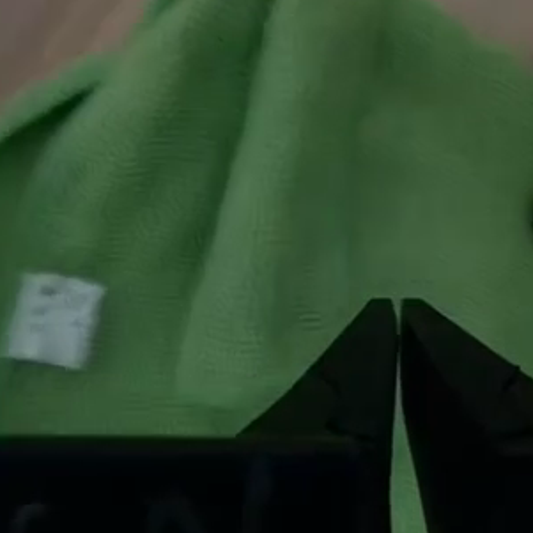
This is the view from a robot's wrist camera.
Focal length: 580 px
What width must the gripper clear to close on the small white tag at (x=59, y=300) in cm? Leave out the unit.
2.0

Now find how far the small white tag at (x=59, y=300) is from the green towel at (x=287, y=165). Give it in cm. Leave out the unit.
6.9

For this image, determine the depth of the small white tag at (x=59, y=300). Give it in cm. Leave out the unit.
14.8

